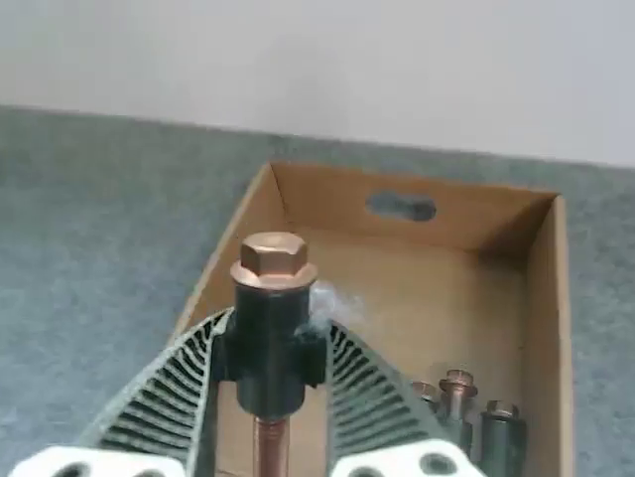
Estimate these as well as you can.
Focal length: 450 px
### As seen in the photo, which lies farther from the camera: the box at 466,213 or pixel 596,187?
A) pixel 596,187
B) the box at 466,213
A)

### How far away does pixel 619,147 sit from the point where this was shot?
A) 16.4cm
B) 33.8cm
B)

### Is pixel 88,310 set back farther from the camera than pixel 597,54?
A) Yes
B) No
A)

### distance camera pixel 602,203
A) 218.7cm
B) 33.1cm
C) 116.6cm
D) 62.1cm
B)

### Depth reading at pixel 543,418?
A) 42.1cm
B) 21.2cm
B)

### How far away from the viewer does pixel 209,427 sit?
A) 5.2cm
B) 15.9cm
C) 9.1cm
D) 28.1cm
C)

